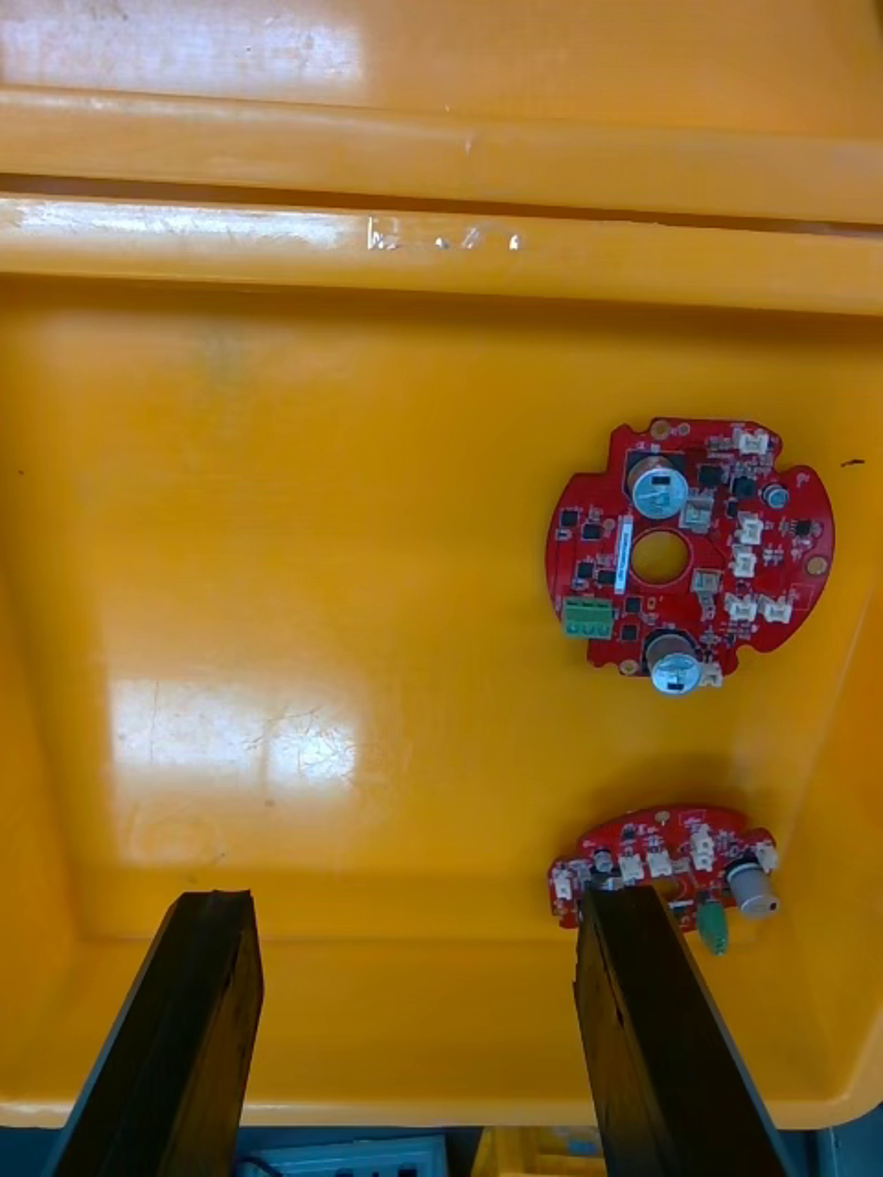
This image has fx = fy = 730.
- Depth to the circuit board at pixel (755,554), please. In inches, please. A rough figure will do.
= 9
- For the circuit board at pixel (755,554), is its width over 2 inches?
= Yes
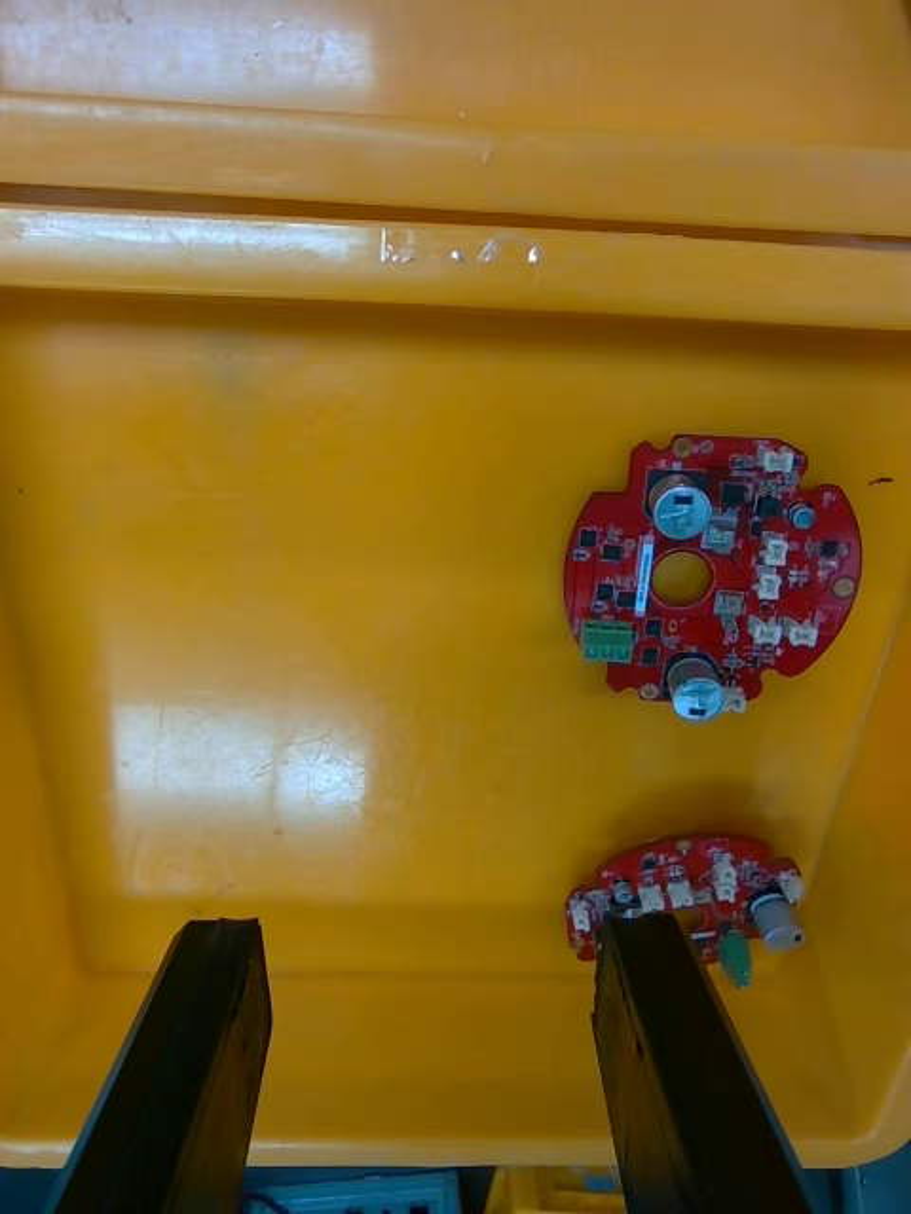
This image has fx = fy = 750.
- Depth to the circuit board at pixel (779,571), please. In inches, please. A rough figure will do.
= 9
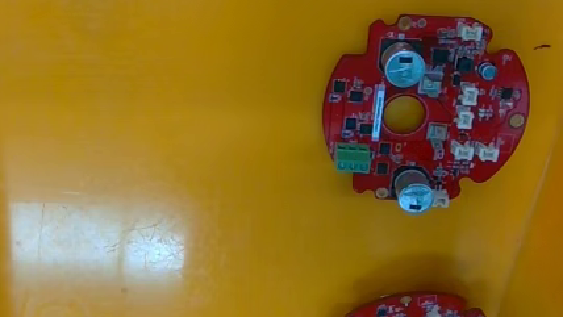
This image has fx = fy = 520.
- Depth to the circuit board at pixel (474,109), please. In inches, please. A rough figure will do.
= 9
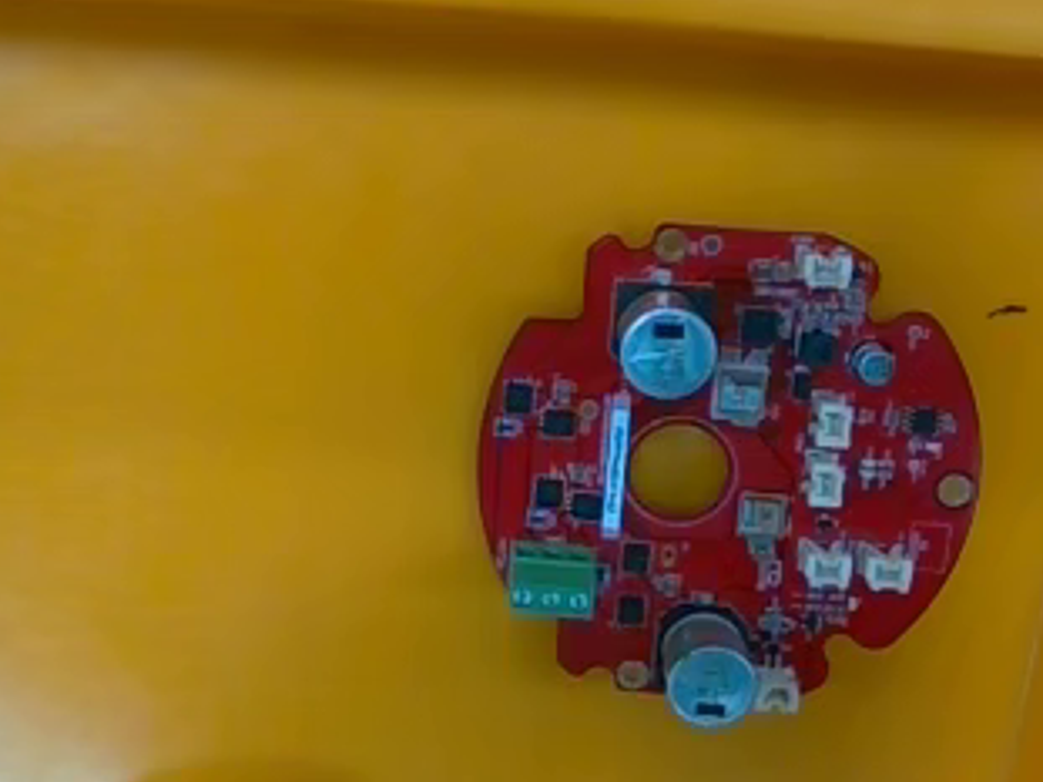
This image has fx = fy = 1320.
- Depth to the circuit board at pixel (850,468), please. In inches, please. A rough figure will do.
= 9
